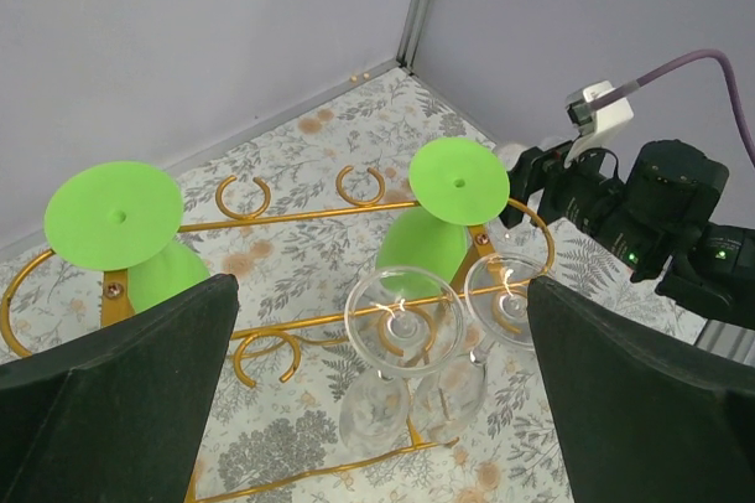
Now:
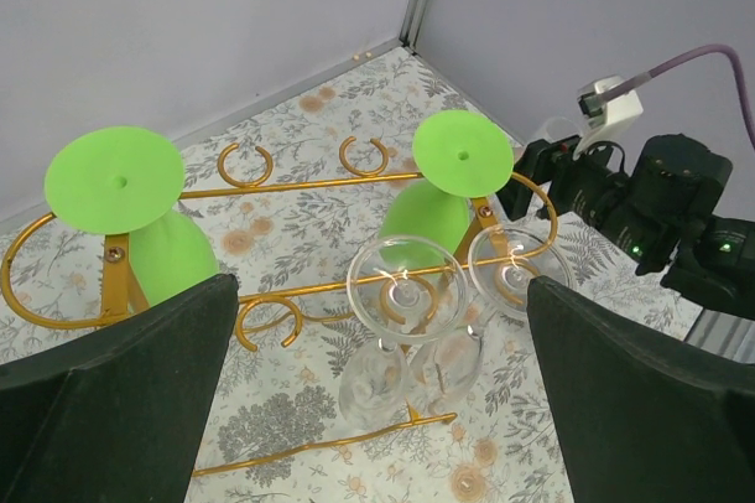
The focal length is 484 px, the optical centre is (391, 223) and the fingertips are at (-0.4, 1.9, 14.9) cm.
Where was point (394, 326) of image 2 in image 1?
[392, 358]
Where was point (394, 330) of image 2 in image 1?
[392, 362]
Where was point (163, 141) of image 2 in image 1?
[163, 174]
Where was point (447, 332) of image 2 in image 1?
[448, 361]
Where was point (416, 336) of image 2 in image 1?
[415, 368]
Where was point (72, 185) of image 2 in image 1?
[72, 221]
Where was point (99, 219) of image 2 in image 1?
[98, 256]
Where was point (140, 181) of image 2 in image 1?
[139, 215]
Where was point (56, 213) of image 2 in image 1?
[55, 250]
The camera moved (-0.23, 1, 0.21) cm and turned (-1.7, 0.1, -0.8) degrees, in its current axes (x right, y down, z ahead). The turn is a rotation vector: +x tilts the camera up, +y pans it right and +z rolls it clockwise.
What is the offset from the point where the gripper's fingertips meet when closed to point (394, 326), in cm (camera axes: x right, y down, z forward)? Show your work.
Match in image 1: (392, 358)
Lens distortion: small
Corrected for the turn = (392, 358) rotated by (1.7, -0.1, 0.8) degrees = (389, 343)
Shift in y = 343 - 326 = 17 px
Pixels from centre = 343 - 223 = 120 px
Depth = (focal length · move down - pixels from centre · move ahead) / shift = (484 · 1 - 120 · 0.21) / 17 = (484 - 25.2) / 17 = 458.8 / 17 = 27.0 cm
Right of the camera = (x - centre x) · depth / focal length = (394 - 391) · 27.0 / 484 = 0.2 cm
Down from the camera = (y - centre y) · depth / focal length = (326 - 223) · 27.0 / 484 = 5.7 cm
Offset = (right, down, depth) - fingertips = (0.2, 5.7, 27.0) - (-0.4, 1.9, 14.9) = (0.6, 3.8, 12.1) cm
Between the fingers? no
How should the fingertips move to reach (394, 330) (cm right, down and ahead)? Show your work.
Match in image 1: (392, 362)
Lens distortion: small
Corrected for the turn = (392, 362) rotated by (1.7, -0.1, 0.8) degrees = (389, 347)
Shift in y = 347 - 330 = 17 px
Pixels from centre = 347 - 223 = 124 px
Depth = (focal length · move down - pixels from centre · move ahead) / shift = (484 · 1 - 124 · 0.21) / 17 = (484 - 26.04) / 17 = 457.96 / 17 = 26.9 cm
Right of the camera = (x - centre x) · depth / focal length = (394 - 391) · 26.9 / 484 = 0.2 cm
Down from the camera = (y - centre y) · depth / focal length = (330 - 223) · 26.9 / 484 = 5.9 cm
Offset = (right, down, depth) - fingertips = (0.2, 5.9, 26.9) - (-0.4, 1.9, 14.9) = (0.6, 4.0, 12.0) cm
Between the fingers? no
